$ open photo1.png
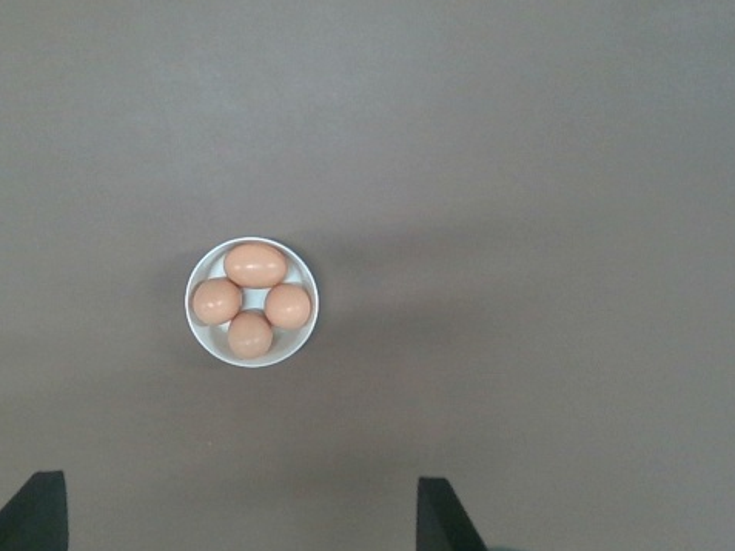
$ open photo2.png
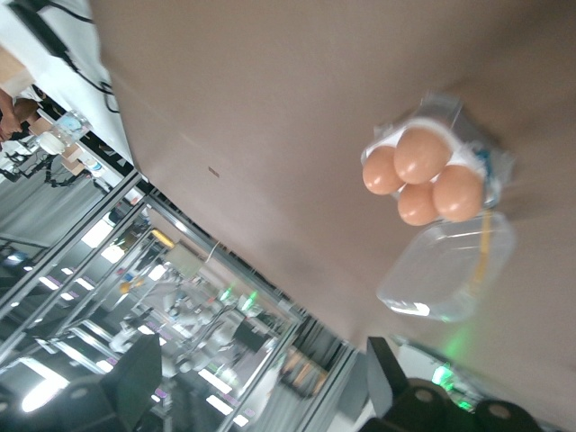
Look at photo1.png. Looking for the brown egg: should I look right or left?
Left
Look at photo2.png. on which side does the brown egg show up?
Right
